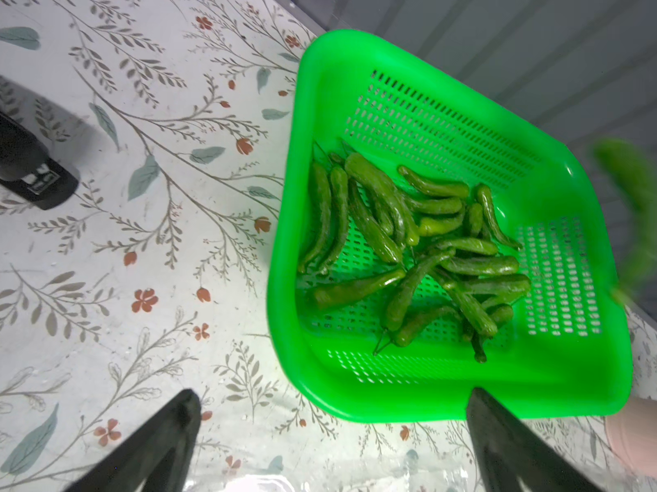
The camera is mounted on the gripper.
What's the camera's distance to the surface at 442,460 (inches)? It's roughly 10.7 inches from the lens.
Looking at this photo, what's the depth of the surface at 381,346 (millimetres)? About 262 millimetres.
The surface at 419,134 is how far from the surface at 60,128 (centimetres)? Just about 31.1 centimetres.
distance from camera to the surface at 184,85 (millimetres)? That's 251 millimetres.
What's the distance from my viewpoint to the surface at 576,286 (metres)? It's roughly 0.315 metres from the lens.
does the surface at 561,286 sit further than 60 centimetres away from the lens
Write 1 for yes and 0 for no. 0
